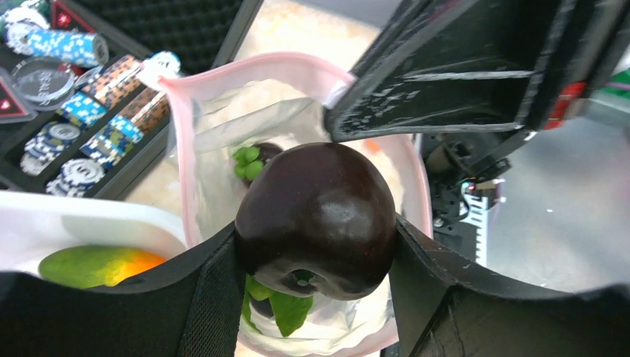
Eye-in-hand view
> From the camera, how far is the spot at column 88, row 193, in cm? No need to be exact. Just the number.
34
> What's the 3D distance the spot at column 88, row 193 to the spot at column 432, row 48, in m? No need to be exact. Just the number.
0.38
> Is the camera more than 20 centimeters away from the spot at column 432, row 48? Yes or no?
No
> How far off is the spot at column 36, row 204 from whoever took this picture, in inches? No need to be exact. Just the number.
10
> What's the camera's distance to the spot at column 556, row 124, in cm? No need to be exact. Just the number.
13
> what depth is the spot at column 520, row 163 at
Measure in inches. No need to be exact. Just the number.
21
